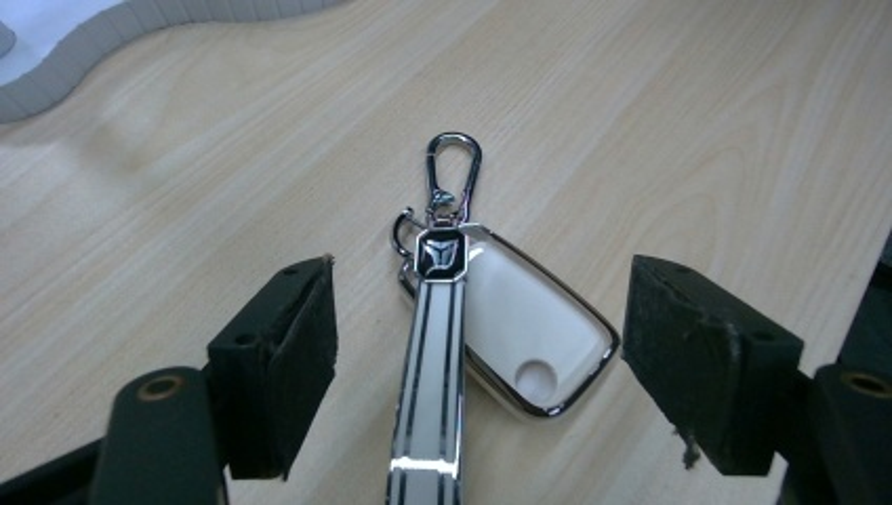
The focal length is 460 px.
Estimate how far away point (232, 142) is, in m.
0.182
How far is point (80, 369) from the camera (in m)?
0.143
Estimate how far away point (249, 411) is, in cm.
6.7
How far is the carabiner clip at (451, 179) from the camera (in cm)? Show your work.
True span: about 1.8 cm
Endpoints: (428, 179), (474, 179)
Span in pixels = 474 - 428 = 46 px
Distance = focal length * true span / span in pixels = 460 * 1.8 / 46 = 18.0 cm
